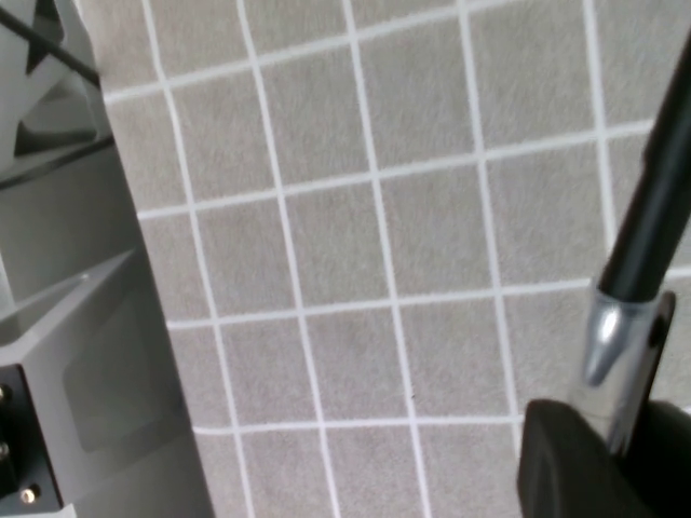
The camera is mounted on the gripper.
For the point at [667, 178] versus the point at [403, 325], closer to the camera is the point at [667, 178].
The estimated distance from the point at [147, 363] to the point at [667, 178] is 391 millimeters.
The 3D distance between the point at [348, 250] and the point at [425, 287] comes to 31 millimeters.
From where the picture was taken, the point at [539, 239] is about 218 millimeters away.
The point at [80, 446] lies at roughly 321 millimeters from the camera.
Judging by eye, the point at [147, 363] is 447 millimeters from the camera.
Relative to the camera, the point at [425, 287] sits at a depth of 234 millimeters.
Straight-line distance, the point at [80, 446] to the point at [539, 239]: 239 millimeters.
